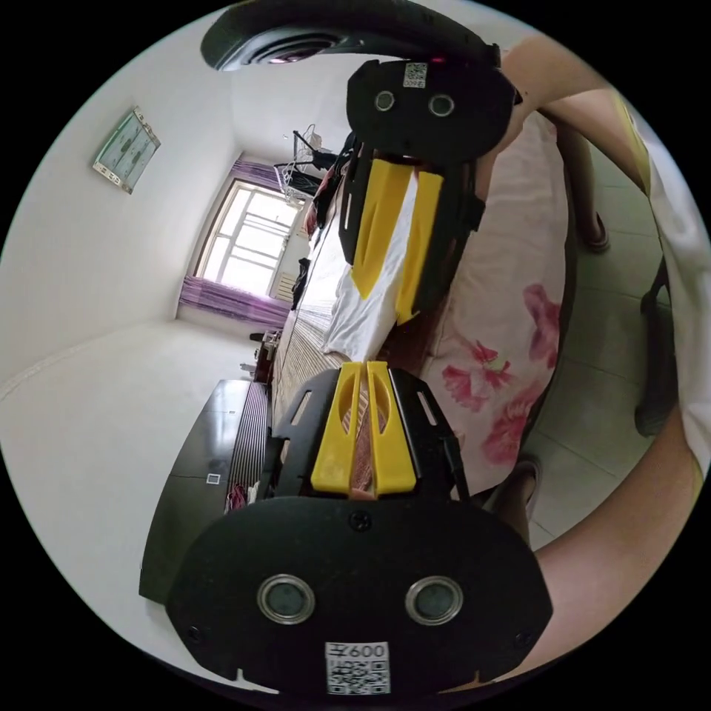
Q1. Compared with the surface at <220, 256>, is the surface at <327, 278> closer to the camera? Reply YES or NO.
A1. YES

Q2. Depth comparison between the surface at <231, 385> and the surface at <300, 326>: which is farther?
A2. surface at <231, 385>

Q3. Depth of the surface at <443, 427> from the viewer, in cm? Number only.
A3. 8.2

